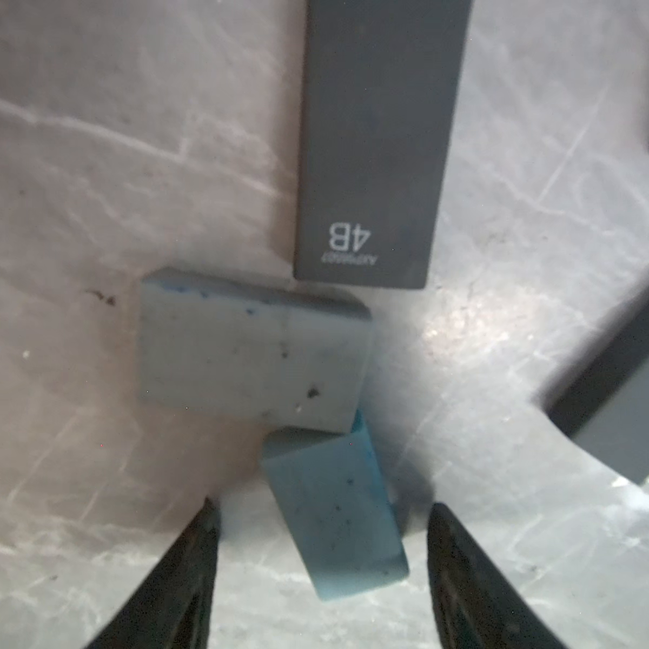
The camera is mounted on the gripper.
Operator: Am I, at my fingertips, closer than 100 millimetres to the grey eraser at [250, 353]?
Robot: yes
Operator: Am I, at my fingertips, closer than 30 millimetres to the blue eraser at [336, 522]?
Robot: yes
